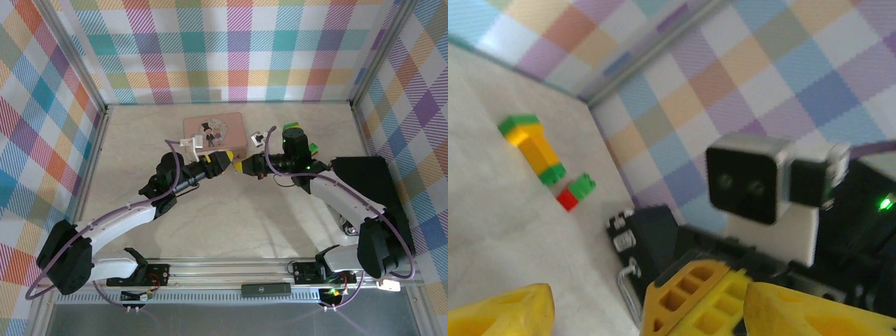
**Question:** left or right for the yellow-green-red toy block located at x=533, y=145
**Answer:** Left.

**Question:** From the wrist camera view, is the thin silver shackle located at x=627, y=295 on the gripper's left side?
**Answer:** Yes.

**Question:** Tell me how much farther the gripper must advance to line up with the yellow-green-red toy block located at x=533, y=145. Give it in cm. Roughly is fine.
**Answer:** 39 cm.

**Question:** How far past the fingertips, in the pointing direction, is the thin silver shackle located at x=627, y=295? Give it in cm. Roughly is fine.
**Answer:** 31 cm.

